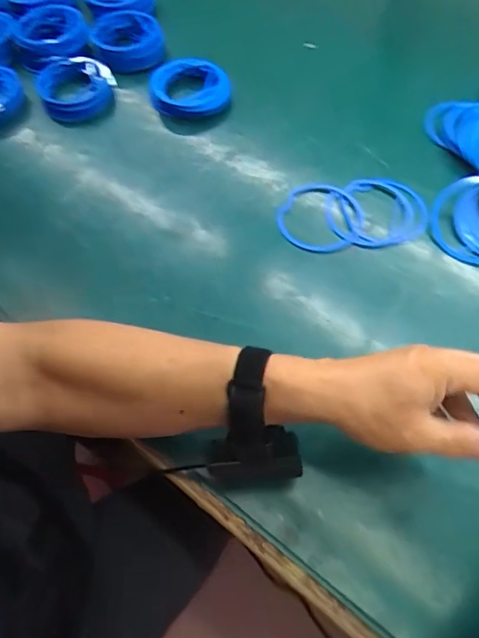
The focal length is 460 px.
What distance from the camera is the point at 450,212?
1.719ft

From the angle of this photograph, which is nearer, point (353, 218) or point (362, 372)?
point (362, 372)

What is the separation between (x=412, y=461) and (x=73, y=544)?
368mm

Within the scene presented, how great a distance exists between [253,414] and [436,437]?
12.0 centimetres

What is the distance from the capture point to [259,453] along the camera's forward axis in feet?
1.107

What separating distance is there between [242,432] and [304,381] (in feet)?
0.203

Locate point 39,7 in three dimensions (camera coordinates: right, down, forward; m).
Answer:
(-0.285, -0.443, 0.650)

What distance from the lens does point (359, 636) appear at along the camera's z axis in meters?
0.336

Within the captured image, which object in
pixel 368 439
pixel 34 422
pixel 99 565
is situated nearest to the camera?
pixel 368 439

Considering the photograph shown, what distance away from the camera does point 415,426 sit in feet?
0.953

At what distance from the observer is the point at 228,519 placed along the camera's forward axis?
376 millimetres

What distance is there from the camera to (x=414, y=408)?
0.291 meters

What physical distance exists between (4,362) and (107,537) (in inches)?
12.58

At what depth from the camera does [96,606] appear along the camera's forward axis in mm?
490

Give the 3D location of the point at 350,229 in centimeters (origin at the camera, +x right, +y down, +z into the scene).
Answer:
(12.5, -10.0, 51.4)

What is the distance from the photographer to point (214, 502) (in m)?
0.381

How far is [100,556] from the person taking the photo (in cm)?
52.0

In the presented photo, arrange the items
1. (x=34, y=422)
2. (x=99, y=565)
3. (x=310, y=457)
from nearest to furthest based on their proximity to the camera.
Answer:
(x=34, y=422) → (x=310, y=457) → (x=99, y=565)

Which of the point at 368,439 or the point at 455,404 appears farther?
the point at 455,404

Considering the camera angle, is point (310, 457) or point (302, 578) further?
point (310, 457)

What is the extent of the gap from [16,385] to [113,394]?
0.066 metres

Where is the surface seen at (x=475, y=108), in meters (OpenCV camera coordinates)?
(0.285, -0.254, 0.552)

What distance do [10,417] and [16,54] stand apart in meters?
0.583
